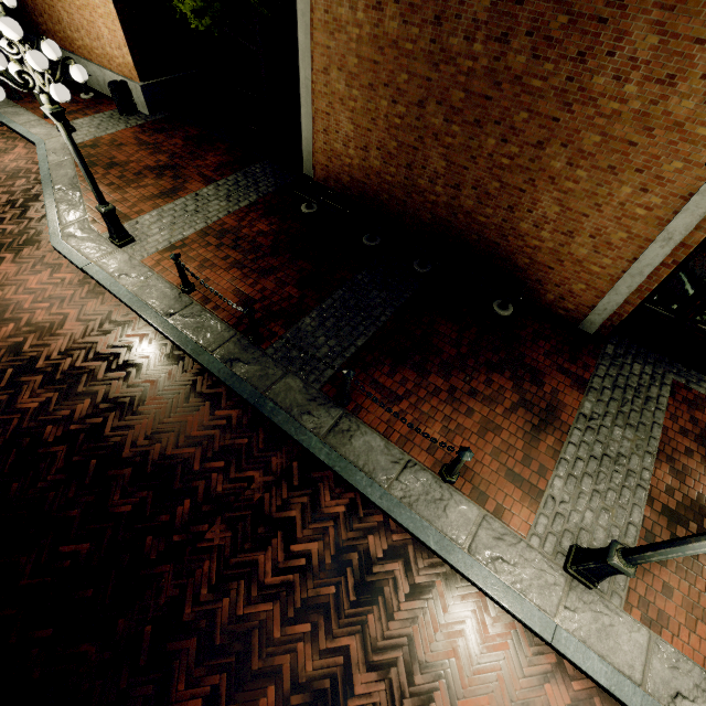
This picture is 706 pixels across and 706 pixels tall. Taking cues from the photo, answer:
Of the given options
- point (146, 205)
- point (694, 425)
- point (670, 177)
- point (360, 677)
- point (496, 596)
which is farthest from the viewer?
point (146, 205)

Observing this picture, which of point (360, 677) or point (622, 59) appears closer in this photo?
point (360, 677)

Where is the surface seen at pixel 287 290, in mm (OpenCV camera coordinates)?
(-1373, -1304, 7387)

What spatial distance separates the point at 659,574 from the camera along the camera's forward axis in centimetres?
471

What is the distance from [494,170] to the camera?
21.5 feet

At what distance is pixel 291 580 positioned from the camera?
176 inches

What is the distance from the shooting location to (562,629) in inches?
167

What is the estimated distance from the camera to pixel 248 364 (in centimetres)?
620

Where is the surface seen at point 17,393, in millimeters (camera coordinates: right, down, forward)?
(-5445, 653, 5723)

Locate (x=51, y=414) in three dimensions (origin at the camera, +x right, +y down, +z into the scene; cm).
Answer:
(-474, 96, 555)

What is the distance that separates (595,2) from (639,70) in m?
1.03

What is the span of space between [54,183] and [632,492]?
46.0ft

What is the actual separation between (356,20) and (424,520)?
8525 millimetres

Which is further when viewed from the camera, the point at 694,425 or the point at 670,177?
the point at 694,425

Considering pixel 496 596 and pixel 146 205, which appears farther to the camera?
pixel 146 205

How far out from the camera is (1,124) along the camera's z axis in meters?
11.0

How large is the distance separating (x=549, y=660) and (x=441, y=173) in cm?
791

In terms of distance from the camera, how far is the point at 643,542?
4.94 metres

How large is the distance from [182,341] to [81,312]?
2275 millimetres

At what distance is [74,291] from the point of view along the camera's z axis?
280 inches

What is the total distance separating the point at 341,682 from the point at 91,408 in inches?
205

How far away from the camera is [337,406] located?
230 inches

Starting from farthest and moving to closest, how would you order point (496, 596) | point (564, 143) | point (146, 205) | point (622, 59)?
point (146, 205), point (564, 143), point (622, 59), point (496, 596)
